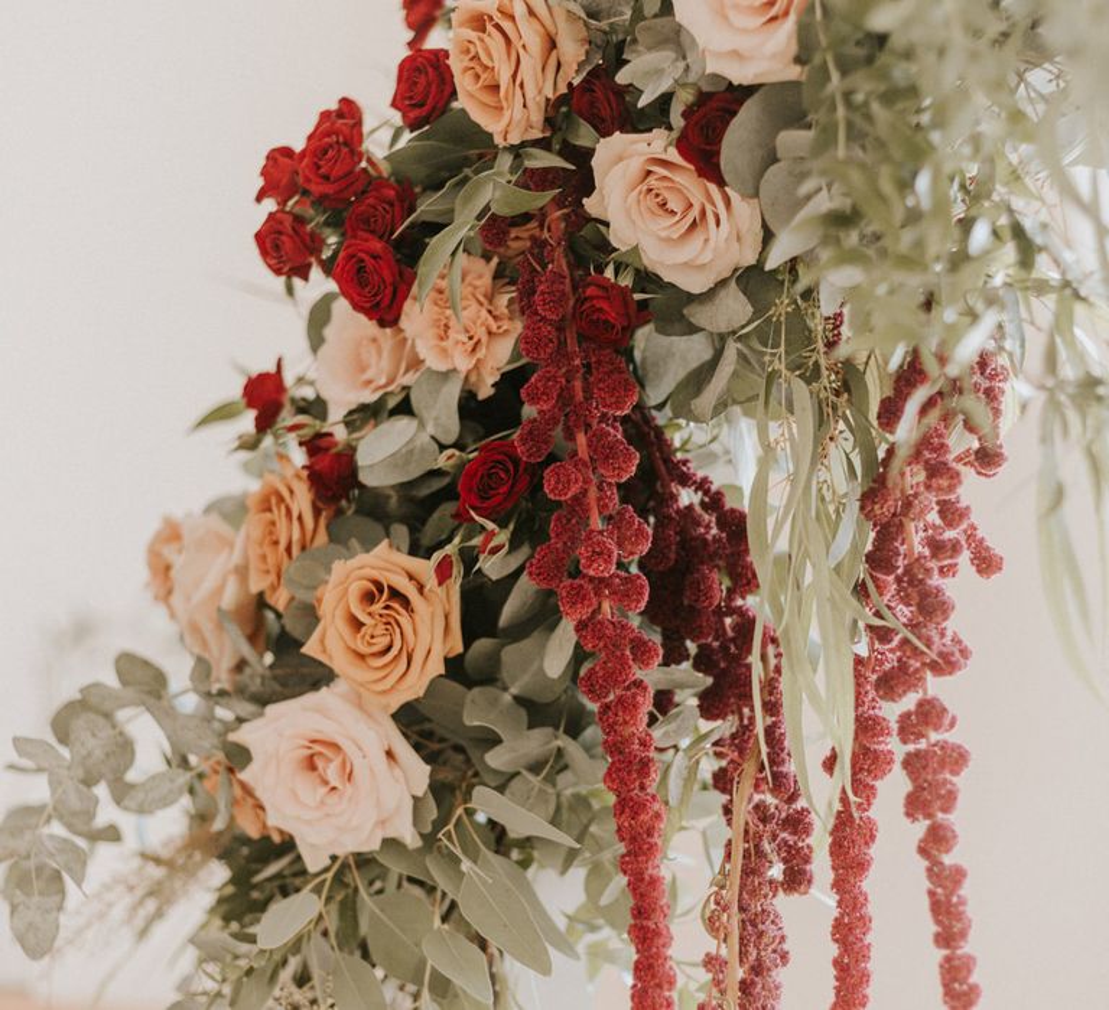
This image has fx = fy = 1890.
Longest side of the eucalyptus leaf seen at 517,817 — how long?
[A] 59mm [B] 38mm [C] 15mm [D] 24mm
A
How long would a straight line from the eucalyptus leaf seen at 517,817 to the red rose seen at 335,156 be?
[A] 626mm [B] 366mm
B
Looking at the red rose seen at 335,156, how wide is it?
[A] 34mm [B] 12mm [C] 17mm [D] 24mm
A
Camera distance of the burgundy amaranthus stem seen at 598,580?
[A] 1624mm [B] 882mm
B
